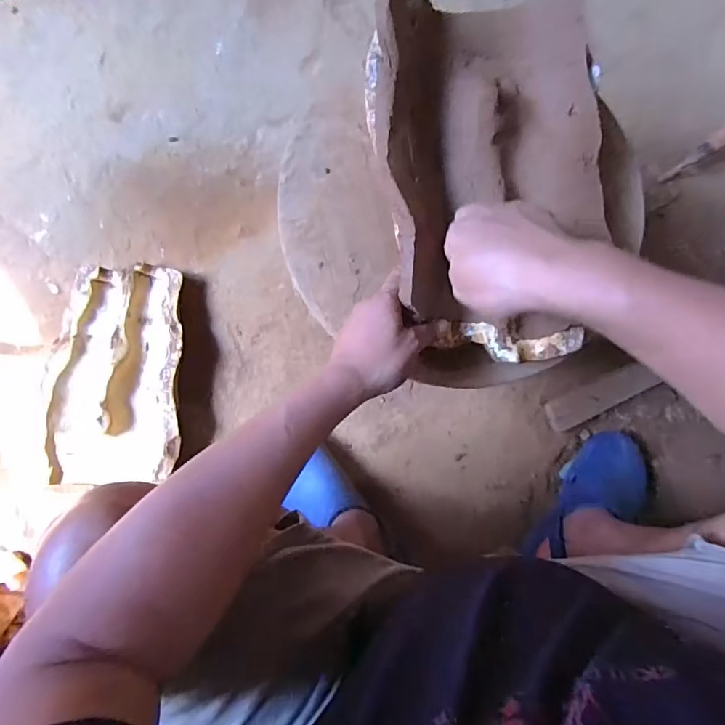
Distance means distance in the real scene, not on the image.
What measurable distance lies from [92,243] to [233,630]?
675 mm

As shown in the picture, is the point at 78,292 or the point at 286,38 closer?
the point at 78,292

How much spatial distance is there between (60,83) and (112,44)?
11.5 cm

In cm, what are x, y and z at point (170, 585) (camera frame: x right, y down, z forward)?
(-11.7, 13.4, 27.9)

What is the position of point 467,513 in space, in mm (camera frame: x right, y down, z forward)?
(169, 243, 763)

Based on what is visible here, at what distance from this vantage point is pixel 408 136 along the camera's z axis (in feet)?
1.41

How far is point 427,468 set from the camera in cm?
77.0

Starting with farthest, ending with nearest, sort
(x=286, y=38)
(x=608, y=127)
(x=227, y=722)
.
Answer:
(x=286, y=38) > (x=608, y=127) > (x=227, y=722)

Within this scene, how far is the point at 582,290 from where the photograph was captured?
302 mm

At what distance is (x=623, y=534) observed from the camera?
58.9cm

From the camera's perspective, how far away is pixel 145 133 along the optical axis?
75.6 cm

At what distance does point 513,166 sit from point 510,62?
0.10 meters

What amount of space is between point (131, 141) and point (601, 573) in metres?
0.91

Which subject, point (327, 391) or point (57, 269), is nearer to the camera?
point (327, 391)

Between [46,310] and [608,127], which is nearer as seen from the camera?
[608,127]

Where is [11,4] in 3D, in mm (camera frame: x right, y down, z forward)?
(-615, -628, 741)

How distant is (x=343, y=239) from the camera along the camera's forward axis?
1.619ft

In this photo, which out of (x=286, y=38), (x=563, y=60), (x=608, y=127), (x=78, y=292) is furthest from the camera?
(x=286, y=38)

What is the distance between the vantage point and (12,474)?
72.1 centimetres

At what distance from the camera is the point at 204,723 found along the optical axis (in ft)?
1.10

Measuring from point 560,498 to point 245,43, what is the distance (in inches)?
37.06

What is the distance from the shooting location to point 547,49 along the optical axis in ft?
1.48

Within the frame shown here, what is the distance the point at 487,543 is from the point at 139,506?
1.999 feet
